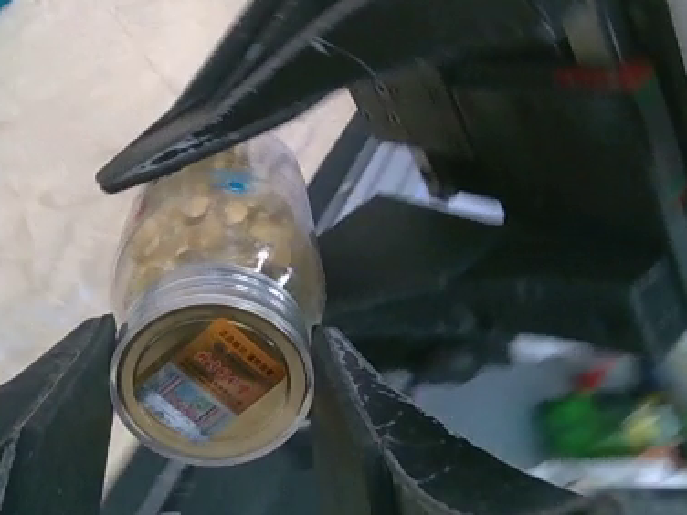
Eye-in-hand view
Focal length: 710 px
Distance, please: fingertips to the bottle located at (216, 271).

1.6 cm

